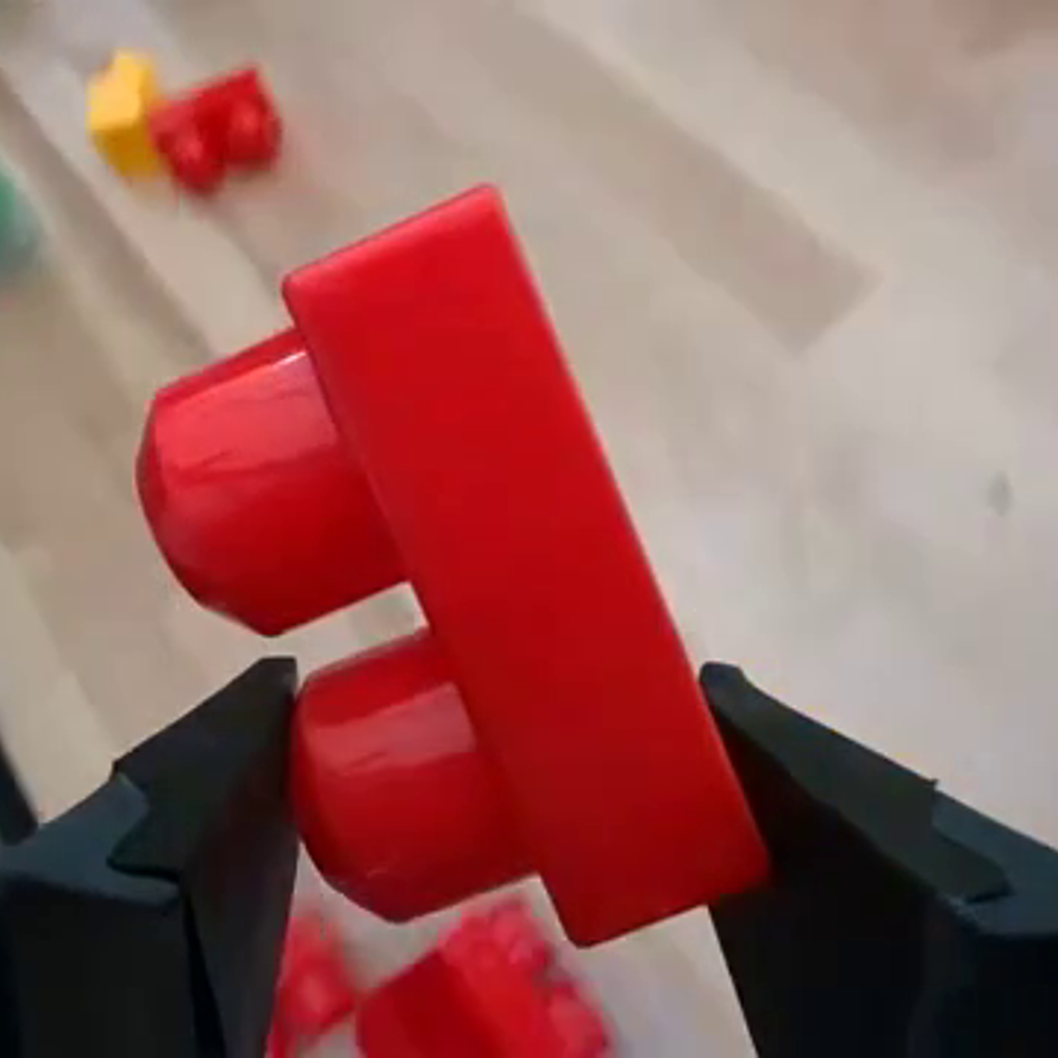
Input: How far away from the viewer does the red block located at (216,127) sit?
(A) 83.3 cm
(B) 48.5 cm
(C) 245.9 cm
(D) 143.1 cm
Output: (B)
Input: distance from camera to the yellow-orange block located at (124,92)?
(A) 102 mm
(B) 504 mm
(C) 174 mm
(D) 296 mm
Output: (B)
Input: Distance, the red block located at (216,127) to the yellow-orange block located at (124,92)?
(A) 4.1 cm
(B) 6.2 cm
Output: (B)
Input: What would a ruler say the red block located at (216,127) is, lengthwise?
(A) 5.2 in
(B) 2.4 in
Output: (B)
